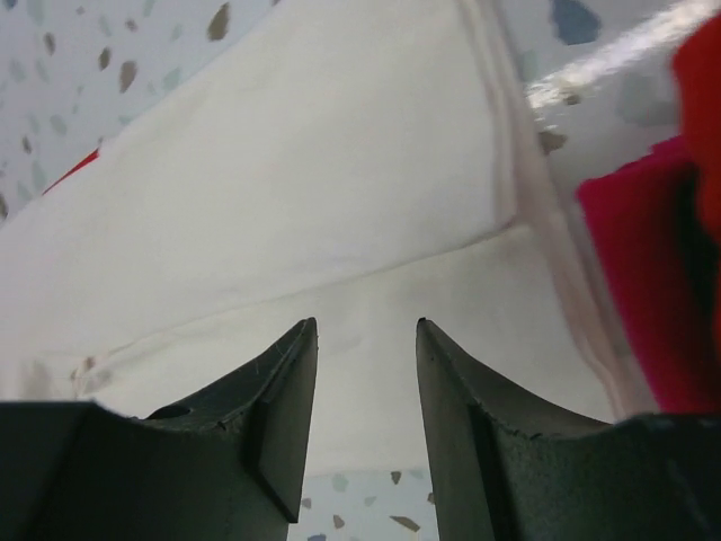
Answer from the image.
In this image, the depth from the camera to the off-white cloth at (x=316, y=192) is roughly 22.0 centimeters.
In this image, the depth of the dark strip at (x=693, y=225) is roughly 12.0 centimeters.
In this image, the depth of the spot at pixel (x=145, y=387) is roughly 33.6 centimeters.
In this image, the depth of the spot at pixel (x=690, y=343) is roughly 12.7 centimeters.
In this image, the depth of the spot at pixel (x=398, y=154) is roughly 19.5 centimeters.
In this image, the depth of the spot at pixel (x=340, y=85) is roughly 19.8 centimeters.
